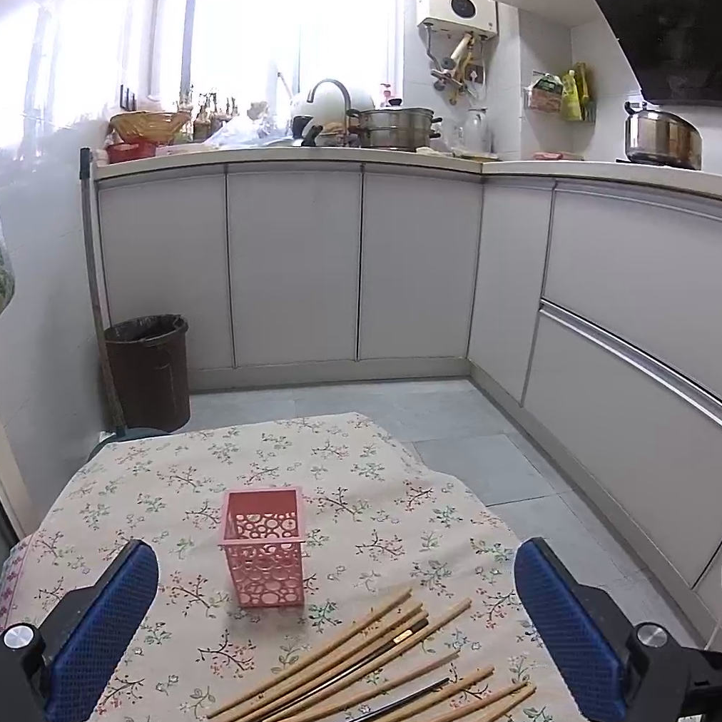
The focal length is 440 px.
Input: I need to know whether the pink perforated holder at (269, 511) is narrow enough for fingers that open to 2 inches. Is it? (yes/no)
Output: No.
Input: In terms of the image's left and right, which way does the pink perforated holder at (269, 511) go to reach the floral cloth at (388, 524)?
Output: right
Input: Is the floral cloth at (388, 524) closer to the camera or farther from it than the dark bin at (146, 349)?
Output: closer
Input: Using the dark bin at (146, 349) as the anchor, say whether the floral cloth at (388, 524) is right or left of it in the image.
Output: right
